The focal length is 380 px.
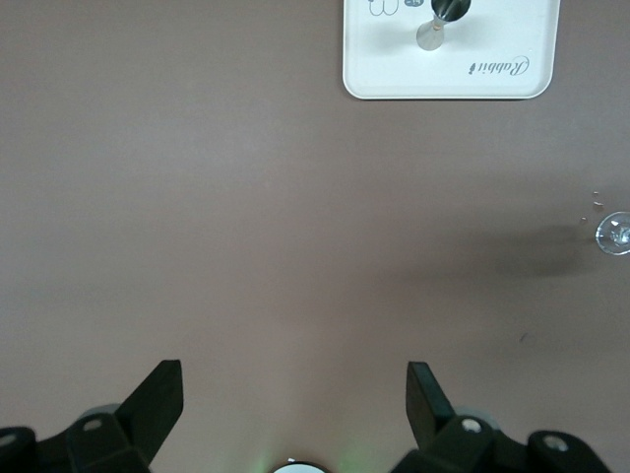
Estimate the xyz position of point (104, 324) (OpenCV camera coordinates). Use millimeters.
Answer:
(-381, 150, 677)

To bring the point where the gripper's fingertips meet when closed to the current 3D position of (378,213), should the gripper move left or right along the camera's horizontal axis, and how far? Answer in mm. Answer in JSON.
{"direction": "right", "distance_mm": 108}

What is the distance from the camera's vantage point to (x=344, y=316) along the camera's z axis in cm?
65.0

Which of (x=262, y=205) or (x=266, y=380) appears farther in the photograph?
(x=266, y=380)

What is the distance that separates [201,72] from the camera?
0.595 metres

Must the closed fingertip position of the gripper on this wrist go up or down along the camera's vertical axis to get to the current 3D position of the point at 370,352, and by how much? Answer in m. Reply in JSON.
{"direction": "down", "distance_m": 0.130}

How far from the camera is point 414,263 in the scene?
62.8cm

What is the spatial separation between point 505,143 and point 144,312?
66.3 cm

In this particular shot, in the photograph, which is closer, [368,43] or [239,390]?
[368,43]

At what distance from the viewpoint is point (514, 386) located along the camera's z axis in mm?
654

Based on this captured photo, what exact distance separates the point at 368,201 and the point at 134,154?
0.391m

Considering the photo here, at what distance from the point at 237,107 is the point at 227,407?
523mm

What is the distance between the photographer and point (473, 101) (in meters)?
0.581

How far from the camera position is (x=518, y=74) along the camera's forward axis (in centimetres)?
56.8

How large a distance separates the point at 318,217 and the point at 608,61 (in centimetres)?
48.9

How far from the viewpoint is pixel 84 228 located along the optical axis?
64.8 centimetres

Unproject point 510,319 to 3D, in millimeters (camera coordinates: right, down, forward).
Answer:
(322, 132, 635)

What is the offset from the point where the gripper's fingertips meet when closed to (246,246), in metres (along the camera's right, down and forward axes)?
(-0.109, -0.052, 0.475)

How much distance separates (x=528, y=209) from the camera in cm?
60.3

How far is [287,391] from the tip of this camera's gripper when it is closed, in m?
0.558

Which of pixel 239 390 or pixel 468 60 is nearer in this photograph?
pixel 468 60

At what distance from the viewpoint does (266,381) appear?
2.227 ft

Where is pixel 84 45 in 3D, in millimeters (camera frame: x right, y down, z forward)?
(-370, -308, 598)

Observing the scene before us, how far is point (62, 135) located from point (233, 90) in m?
0.297

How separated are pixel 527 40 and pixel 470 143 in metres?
0.165
